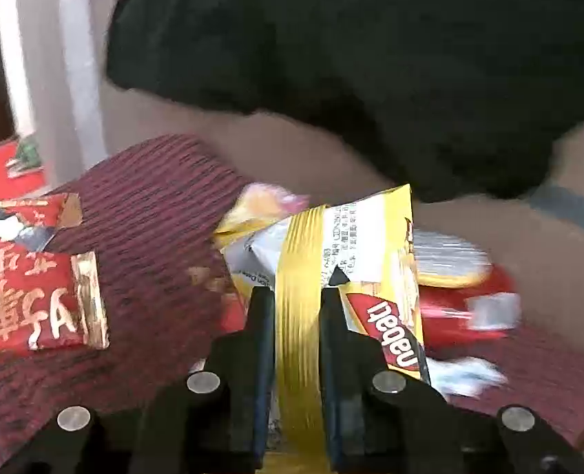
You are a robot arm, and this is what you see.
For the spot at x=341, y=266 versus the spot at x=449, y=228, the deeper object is the spot at x=449, y=228.
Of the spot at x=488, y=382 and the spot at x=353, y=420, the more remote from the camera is the spot at x=488, y=382.
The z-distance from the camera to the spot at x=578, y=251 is 26.5cm.
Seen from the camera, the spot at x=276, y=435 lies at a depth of 10.1cm.
